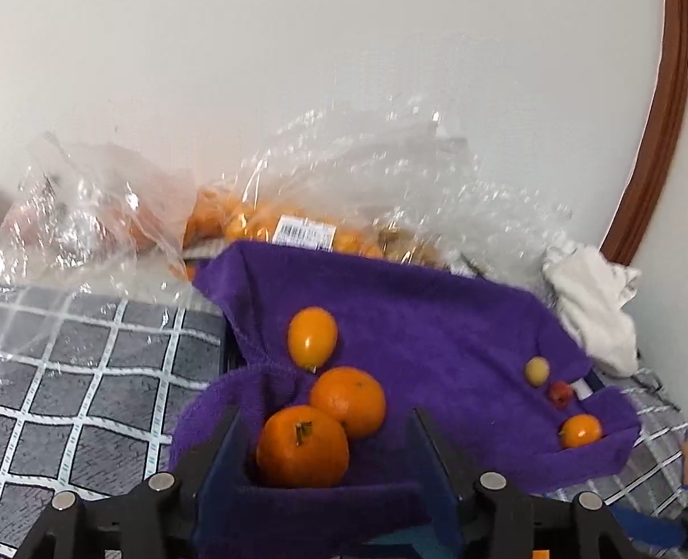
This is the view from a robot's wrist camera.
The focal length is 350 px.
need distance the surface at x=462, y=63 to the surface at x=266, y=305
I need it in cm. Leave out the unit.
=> 40.5
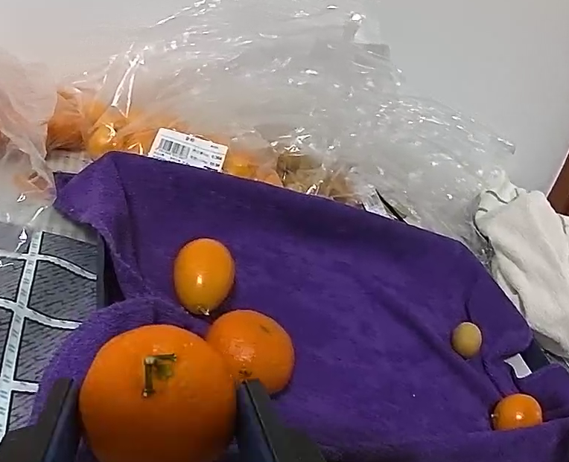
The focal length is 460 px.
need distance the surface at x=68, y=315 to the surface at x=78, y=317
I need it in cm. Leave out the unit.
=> 0.5
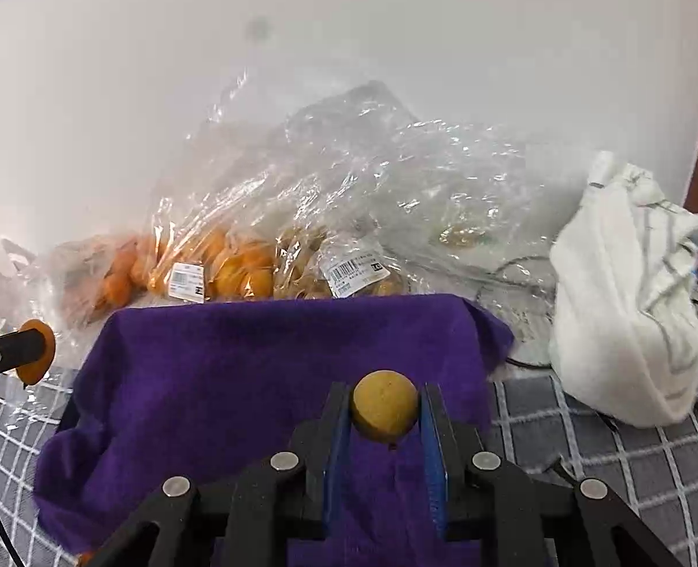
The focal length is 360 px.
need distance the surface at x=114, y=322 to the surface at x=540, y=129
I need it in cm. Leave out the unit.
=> 48.4
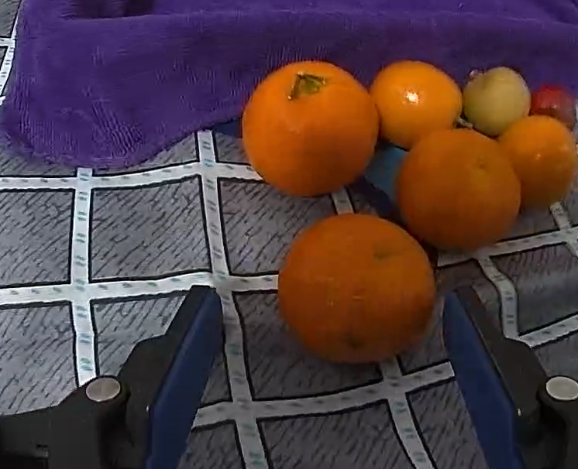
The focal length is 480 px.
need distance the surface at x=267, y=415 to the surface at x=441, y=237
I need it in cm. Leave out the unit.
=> 7.1
